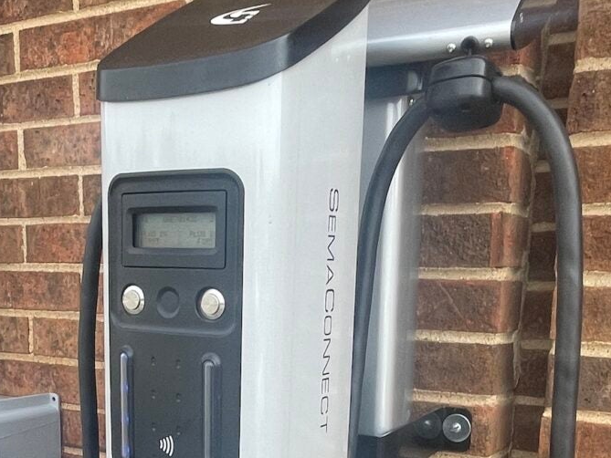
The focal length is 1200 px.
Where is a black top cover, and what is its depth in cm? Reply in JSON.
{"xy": [236, 36], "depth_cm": 99.3}
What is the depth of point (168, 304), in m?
1.028
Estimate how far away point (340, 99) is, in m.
1.018
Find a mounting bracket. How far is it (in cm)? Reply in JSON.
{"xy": [411, 444], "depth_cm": 121.8}
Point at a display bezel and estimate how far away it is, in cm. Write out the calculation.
Location: (173, 207)
Opposite edges: (122, 228), (226, 231)
Span in pixels = √((226 − 122)² + (231 − 228)²) = 104 px
Physical span ≈ 8.8 cm
Distance = focal length × physical span ÷ span in pixels = 1200 × 8.8 ÷ 104 = 101.5 cm
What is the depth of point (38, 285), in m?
1.509
